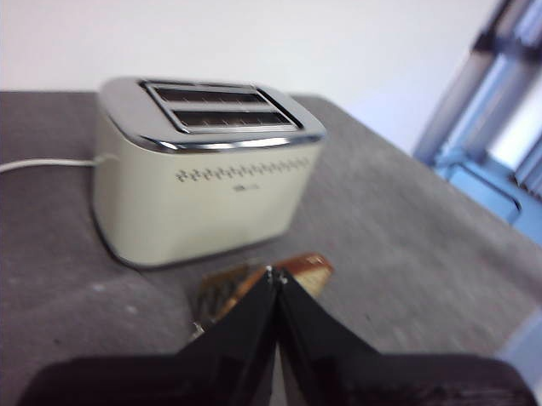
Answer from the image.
depth at the surface at [157, 105] - 40.4 centimeters
farther item, the surface at [96, 225] vs the surface at [384, 220] - The surface at [384, 220]
lens-to-surface at [368, 97] distance - 124.7 centimeters
the surface at [384, 88] depth value - 127.3 centimeters
distance from camera to the surface at [487, 227] - 78.7 centimeters
lens-to-surface at [67, 345] distance - 36.0 centimeters
the surface at [384, 220] to the surface at [67, 345] dist - 52.5 centimeters
